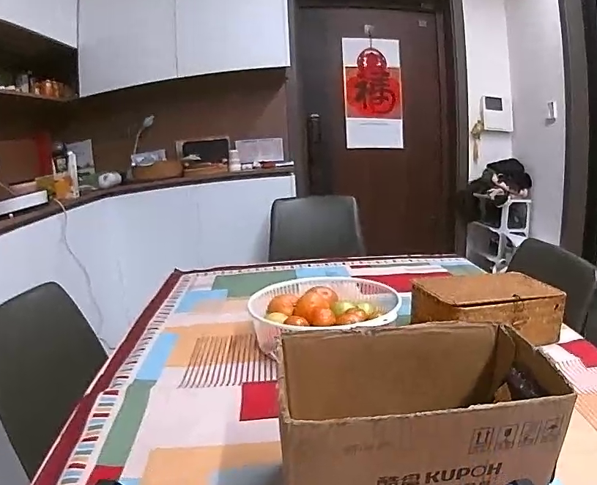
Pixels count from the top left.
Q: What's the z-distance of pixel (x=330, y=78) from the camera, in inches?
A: 97.8
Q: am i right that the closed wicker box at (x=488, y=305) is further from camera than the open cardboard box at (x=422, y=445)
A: yes
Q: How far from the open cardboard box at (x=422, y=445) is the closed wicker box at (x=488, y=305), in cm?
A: 42.9
